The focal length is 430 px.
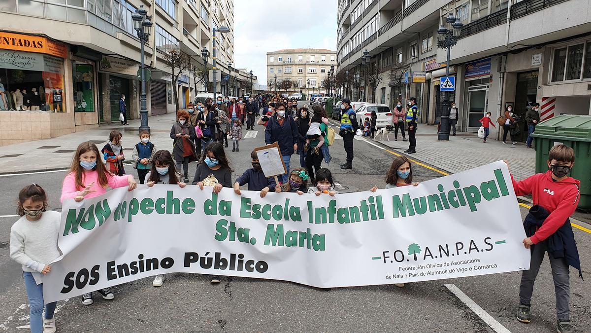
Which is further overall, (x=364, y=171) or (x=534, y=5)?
(x=534, y=5)

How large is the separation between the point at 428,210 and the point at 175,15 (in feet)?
132

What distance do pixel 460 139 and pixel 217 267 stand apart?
770 inches

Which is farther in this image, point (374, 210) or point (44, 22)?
point (44, 22)

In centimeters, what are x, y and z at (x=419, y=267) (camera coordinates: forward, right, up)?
(421, 121, -98)

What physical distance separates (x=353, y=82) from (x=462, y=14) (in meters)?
26.2

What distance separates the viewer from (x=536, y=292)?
4.44 metres

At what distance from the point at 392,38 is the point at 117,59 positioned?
2203 centimetres

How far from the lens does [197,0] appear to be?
50.9m

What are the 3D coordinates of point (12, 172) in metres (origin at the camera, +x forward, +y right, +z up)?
(11.73, -7.70, -0.16)

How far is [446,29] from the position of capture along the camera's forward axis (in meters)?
20.6

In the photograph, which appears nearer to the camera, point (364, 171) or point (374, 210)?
point (374, 210)

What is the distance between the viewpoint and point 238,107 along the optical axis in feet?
64.3

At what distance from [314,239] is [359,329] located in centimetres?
106

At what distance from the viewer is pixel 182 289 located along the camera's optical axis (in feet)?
14.5

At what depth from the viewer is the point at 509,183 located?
4.07m

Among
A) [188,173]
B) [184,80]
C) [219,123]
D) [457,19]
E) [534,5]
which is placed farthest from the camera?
[184,80]

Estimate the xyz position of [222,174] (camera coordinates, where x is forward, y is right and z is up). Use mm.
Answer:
(5277, -894, -102)

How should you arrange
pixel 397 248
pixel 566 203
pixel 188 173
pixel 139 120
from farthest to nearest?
pixel 139 120
pixel 188 173
pixel 397 248
pixel 566 203

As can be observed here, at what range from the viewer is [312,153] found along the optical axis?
9.47m

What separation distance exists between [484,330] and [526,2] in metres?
18.0

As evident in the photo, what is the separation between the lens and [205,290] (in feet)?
14.5

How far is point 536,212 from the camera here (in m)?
3.72
